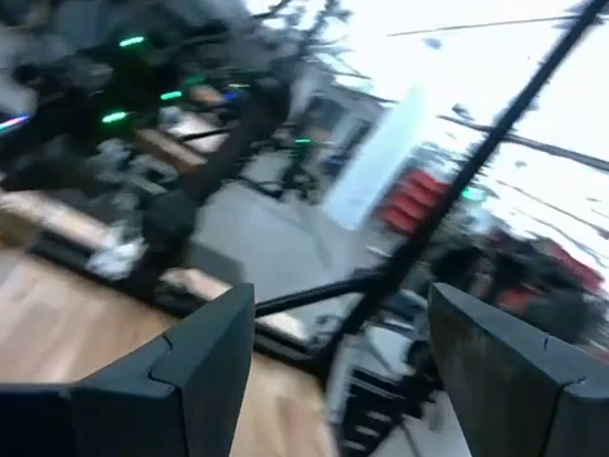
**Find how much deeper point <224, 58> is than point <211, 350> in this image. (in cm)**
36.1

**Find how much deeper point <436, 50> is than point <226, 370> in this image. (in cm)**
442.3

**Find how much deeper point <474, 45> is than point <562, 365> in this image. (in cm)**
435.8

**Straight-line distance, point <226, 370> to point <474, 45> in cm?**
512.3

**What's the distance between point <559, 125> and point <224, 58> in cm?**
451.0

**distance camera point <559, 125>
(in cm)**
402.2

